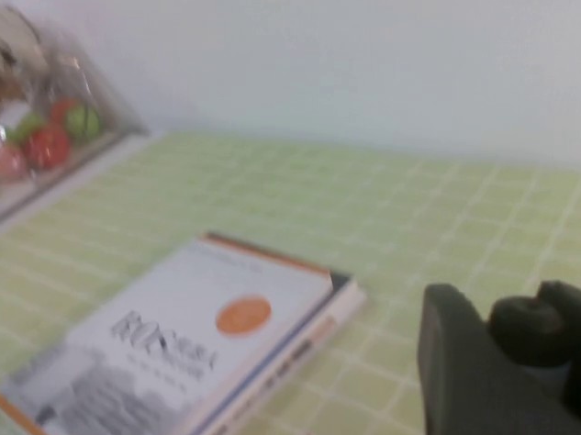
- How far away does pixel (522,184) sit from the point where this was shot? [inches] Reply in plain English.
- The depth of pixel (522,184) is 25.6 inches.
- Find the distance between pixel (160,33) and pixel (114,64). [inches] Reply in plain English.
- Going straight from pixel (160,33) to pixel (114,64) covers 7.4 inches.
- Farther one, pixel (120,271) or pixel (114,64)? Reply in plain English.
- Between pixel (114,64) and pixel (120,271), the one that lies farther from the camera is pixel (114,64).
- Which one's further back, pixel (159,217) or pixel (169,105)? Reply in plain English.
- In this photo, of pixel (159,217) and pixel (169,105), the more distant one is pixel (169,105).
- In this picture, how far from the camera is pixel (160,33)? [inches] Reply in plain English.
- The depth of pixel (160,33) is 37.7 inches.
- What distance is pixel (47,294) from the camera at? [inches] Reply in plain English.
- The picture puts pixel (47,294) at a depth of 25.8 inches.
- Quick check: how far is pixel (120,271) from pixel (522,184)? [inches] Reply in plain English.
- A straight line from pixel (120,271) to pixel (522,184) would be 19.0 inches long.
